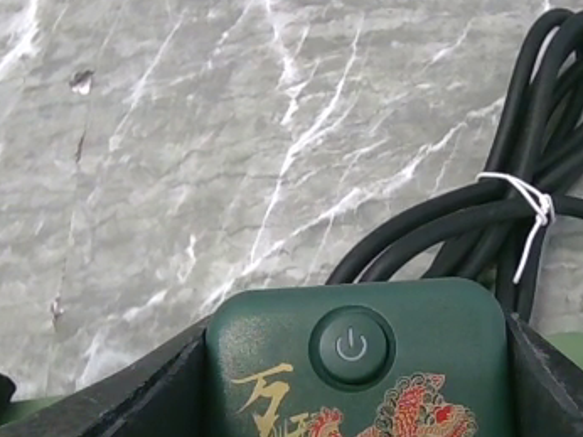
The z-distance from the camera to point (x=324, y=331) is 12 centimeters.
The distance between the lens and point (x=368, y=16) is 28 centimeters.
The vector from point (x=58, y=350) to point (x=324, y=331) has a length of 16 centimeters.
